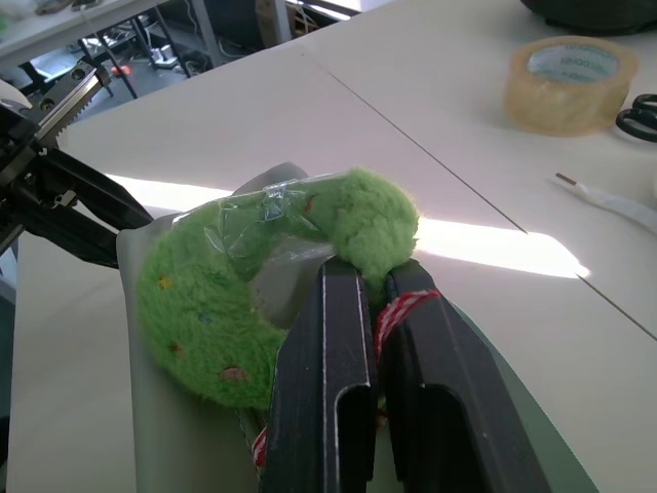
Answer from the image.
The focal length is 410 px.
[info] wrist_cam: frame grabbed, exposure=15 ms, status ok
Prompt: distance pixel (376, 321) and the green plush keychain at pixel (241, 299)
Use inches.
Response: Roughly 1.6 in in a straight line.

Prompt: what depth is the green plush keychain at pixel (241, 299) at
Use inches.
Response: I'd estimate 4.1 in.

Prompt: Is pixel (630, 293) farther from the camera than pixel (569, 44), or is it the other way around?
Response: Pixel (569, 44) is the more distant one.

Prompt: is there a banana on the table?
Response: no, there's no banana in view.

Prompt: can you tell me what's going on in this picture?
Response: a black gripper is at a fuzzy green plush thing with some clear plastic on it, on a light table with a roll of tape nearby.

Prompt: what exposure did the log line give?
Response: 15 ms

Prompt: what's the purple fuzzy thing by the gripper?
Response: it's green, not purple

